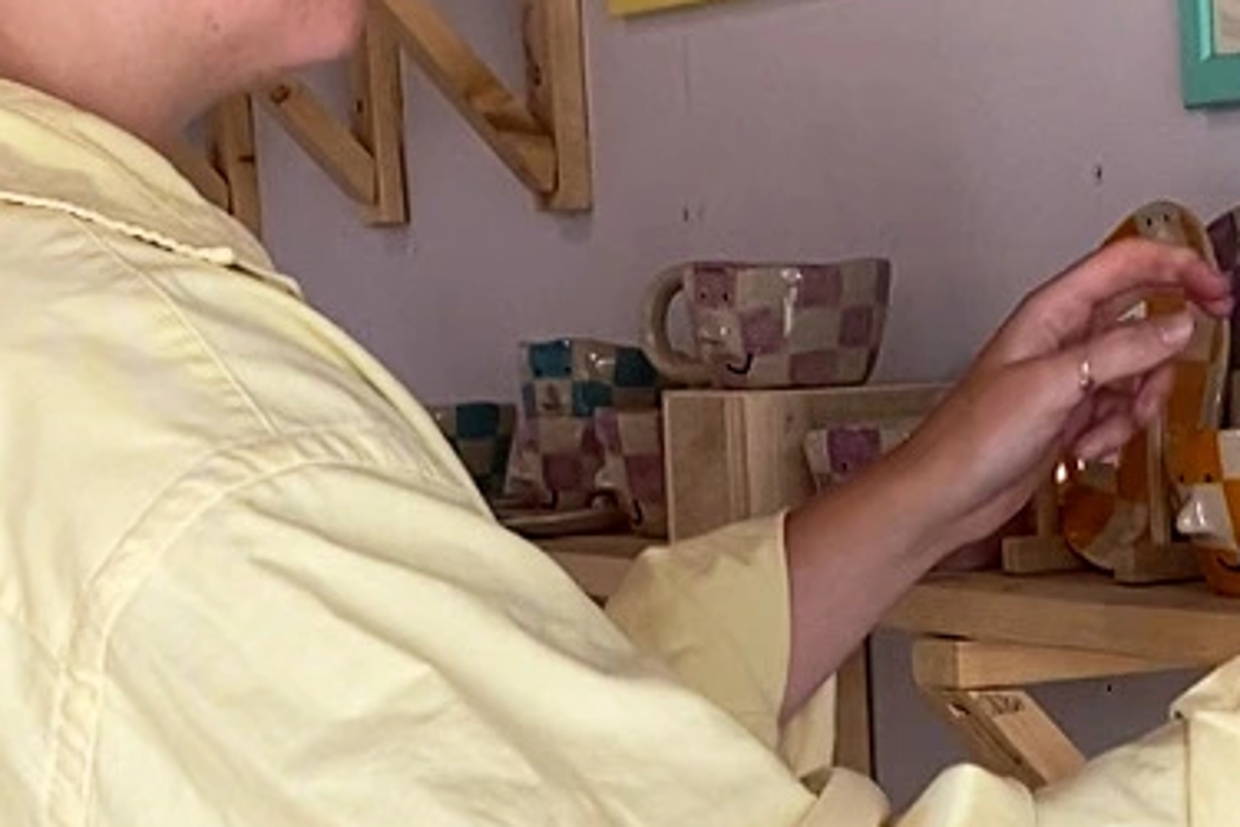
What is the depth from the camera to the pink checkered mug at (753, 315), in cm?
132.4
